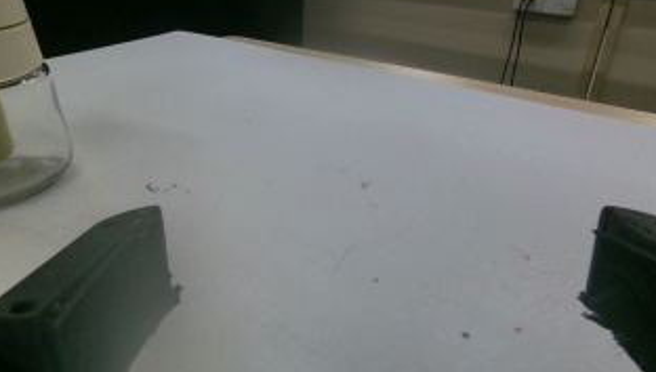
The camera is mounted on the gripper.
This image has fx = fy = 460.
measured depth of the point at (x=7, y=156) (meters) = 0.255
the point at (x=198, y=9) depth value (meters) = 1.141
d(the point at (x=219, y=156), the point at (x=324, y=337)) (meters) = 0.178
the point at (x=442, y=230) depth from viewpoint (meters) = 0.242
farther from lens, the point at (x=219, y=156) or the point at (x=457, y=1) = point at (x=457, y=1)
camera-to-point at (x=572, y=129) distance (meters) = 0.361
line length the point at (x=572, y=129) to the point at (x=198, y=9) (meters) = 1.014
